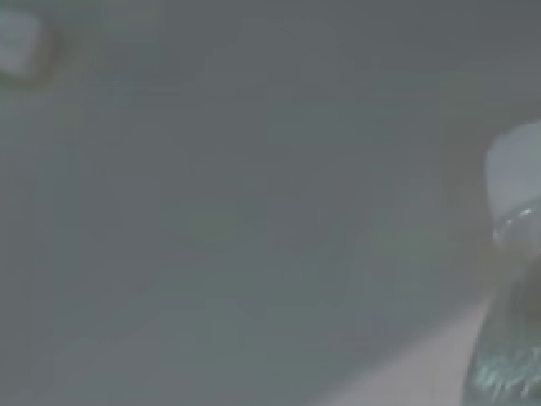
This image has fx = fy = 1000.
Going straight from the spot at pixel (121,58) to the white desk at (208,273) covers 6.3 cm.
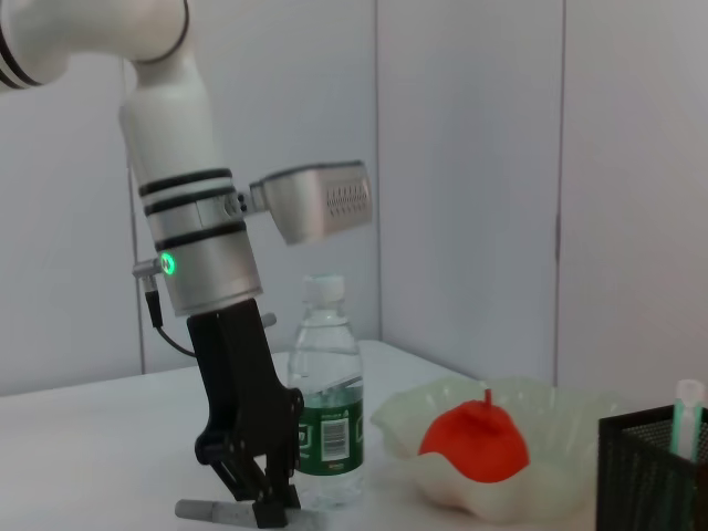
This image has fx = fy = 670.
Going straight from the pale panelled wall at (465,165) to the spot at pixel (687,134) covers 31.9 cm.
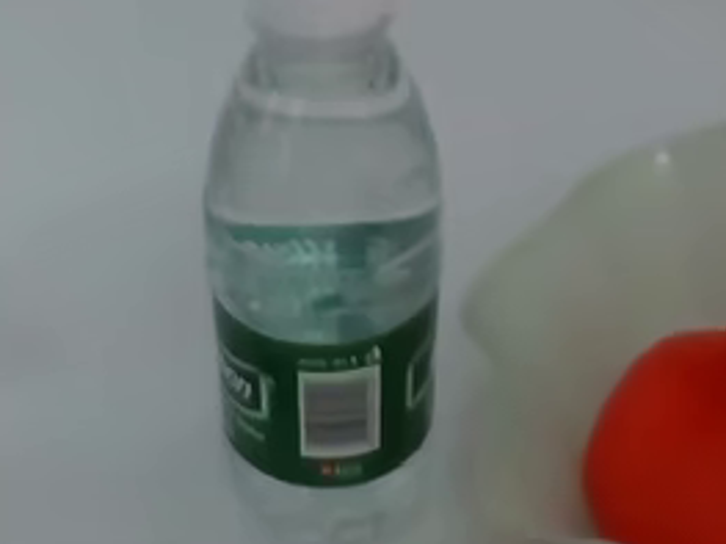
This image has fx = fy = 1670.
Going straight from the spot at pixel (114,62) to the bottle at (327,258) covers 28.9 cm.
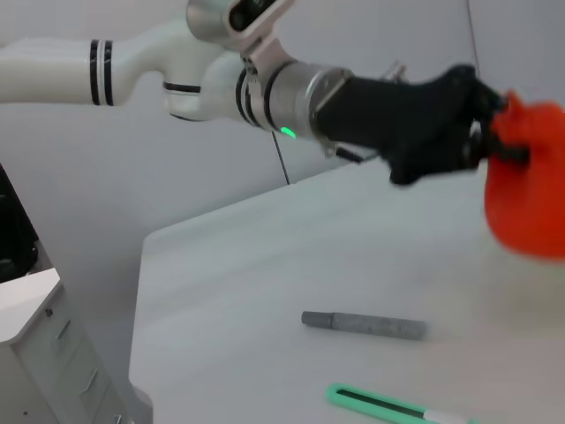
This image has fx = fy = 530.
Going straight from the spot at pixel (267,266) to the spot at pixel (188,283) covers 10.1 cm.
